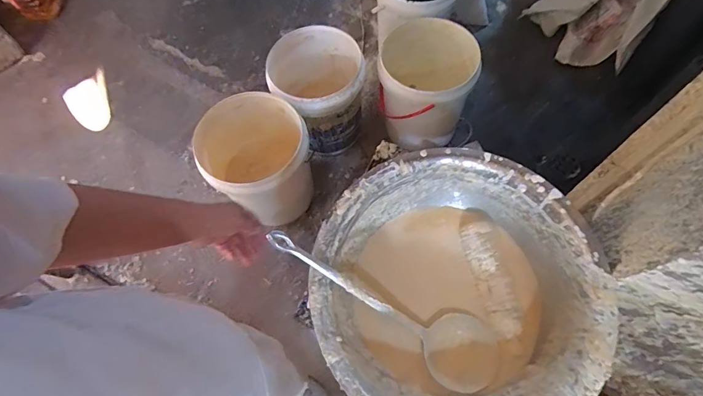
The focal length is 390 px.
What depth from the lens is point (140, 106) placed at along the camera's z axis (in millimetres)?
1599

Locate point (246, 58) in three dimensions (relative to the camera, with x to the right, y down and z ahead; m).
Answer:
(-0.433, -0.575, 1.611)

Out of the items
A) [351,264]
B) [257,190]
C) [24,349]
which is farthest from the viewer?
[257,190]

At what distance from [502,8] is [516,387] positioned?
1867mm

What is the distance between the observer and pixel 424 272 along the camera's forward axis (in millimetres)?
787

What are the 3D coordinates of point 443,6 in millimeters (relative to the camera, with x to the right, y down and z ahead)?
(322, -669, 1333)

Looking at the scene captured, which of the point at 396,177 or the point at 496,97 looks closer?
the point at 396,177

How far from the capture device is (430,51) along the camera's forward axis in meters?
1.334

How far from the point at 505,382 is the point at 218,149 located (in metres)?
1.021

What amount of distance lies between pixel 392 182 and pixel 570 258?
314 mm

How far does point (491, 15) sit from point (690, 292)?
5.788ft

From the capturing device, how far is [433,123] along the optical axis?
1.294 metres

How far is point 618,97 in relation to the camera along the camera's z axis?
152.5cm

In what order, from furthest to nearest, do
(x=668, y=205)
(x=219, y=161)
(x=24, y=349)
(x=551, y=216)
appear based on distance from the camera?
(x=219, y=161) > (x=551, y=216) > (x=668, y=205) > (x=24, y=349)

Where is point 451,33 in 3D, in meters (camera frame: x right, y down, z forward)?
(0.332, -0.549, 1.272)

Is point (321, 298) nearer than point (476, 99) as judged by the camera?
Yes

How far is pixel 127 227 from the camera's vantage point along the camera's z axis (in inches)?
18.27

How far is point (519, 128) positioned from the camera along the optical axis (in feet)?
5.104

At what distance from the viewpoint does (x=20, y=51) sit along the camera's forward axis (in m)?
1.627

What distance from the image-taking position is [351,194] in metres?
0.663

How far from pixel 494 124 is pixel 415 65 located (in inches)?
17.97

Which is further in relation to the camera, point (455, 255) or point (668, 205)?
point (455, 255)

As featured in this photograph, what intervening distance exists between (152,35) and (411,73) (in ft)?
3.547
